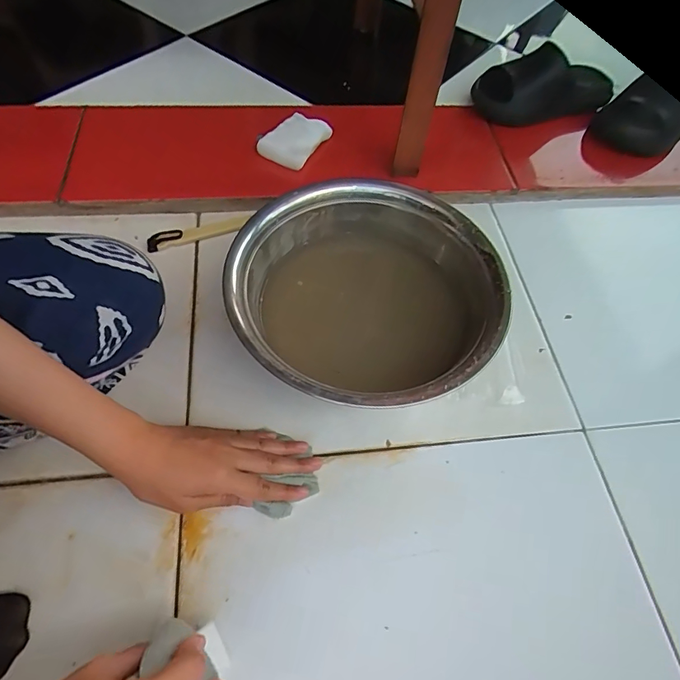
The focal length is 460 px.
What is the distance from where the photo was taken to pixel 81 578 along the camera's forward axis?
373 mm

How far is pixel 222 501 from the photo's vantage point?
1.293 ft

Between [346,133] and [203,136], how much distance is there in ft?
0.715

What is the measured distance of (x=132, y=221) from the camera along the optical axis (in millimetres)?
584

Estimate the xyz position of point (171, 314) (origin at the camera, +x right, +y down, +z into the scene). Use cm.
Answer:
(-18.4, -2.7, 50.3)

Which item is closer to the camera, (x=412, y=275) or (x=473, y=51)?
(x=412, y=275)

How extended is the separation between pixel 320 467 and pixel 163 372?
18.6 centimetres

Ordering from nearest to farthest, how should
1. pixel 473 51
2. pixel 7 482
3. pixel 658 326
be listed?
1. pixel 7 482
2. pixel 473 51
3. pixel 658 326

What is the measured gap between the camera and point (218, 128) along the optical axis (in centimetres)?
68.8

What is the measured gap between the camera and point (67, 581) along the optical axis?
14.64 inches

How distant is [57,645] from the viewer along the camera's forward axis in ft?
1.138

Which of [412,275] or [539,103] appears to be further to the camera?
[539,103]

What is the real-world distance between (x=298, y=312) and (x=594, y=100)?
638mm

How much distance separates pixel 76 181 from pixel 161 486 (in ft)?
2.296

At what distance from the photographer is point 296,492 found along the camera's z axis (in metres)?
0.410

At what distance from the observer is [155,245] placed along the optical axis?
0.557 m

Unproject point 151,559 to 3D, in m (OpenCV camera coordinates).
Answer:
(-0.158, 0.184, 0.386)

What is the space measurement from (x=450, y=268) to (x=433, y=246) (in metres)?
0.032

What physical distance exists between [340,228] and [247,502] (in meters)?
0.313

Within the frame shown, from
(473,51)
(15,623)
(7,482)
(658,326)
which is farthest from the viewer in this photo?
(658,326)

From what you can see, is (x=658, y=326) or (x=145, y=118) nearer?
(x=145, y=118)

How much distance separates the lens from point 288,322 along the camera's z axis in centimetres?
54.0

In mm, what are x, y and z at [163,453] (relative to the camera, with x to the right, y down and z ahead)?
(-142, 91, 369)
